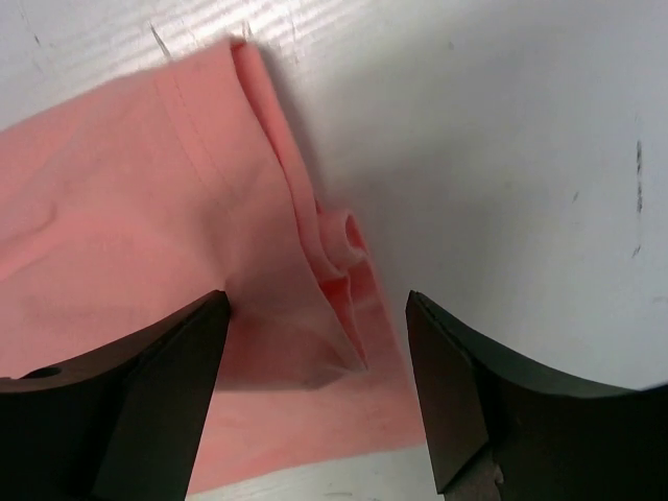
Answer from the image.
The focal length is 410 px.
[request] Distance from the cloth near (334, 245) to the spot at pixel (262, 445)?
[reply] 103 mm
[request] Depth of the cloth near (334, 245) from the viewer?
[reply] 142 mm
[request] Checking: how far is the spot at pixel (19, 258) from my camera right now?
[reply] 154 mm
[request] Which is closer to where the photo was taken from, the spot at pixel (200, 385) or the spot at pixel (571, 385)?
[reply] the spot at pixel (571, 385)
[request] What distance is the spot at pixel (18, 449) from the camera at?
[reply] 55 mm
